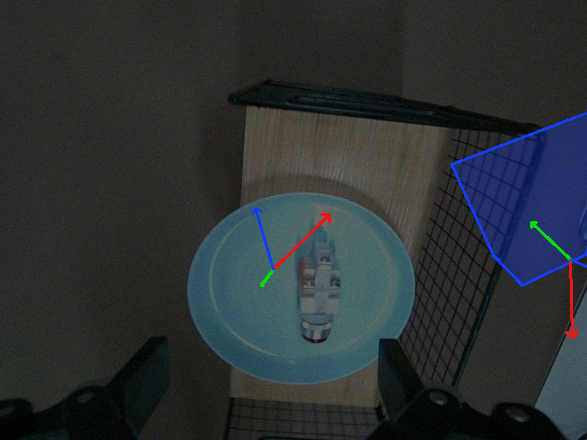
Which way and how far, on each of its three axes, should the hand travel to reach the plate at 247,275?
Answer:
3.2 cm left / 0.6 cm up / 14.1 cm forward
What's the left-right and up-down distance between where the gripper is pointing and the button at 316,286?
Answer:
2.5 cm right / 0.7 cm up
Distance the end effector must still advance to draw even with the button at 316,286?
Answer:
Approximately 10.2 cm
